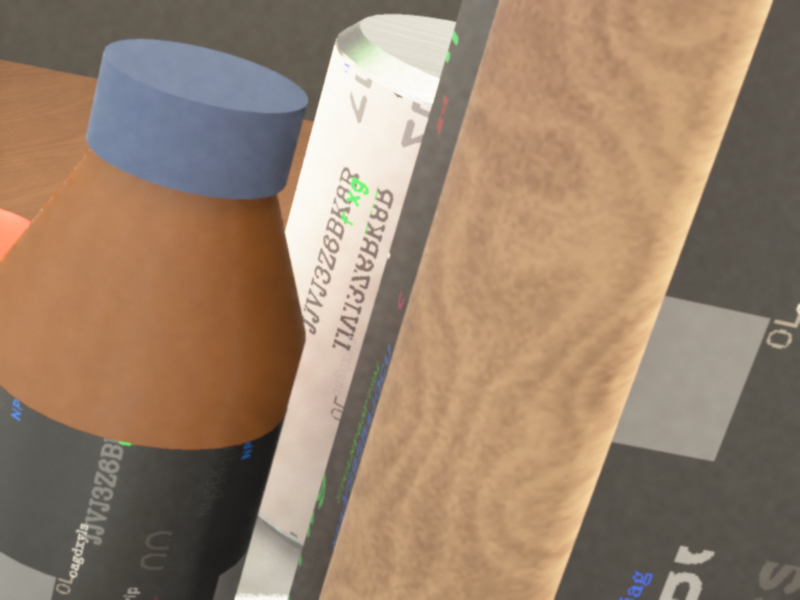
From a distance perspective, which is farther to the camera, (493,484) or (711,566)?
(711,566)

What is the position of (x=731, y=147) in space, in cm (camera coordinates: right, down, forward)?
(4.1, -1.9, 19.7)

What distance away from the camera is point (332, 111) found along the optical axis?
0.33 meters

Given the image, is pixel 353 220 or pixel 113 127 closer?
pixel 113 127

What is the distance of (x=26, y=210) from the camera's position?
8.735 feet

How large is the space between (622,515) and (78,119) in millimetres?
3065

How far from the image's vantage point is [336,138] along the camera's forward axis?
0.32 meters

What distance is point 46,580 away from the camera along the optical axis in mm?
232

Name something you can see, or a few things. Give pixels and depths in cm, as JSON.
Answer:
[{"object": "bottle", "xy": [151, 336], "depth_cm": 21.9}]

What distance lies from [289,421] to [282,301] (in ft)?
0.36

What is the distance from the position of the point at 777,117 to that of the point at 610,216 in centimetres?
5.8

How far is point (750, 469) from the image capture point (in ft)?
0.71

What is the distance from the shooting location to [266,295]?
229 mm

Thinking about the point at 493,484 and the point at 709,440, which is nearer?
the point at 493,484

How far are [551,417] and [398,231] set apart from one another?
5.57 inches

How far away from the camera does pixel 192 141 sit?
0.708ft

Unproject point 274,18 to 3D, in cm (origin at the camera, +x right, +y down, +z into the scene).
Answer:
(-27.9, -62.7, 350.7)

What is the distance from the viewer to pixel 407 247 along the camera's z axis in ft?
0.93
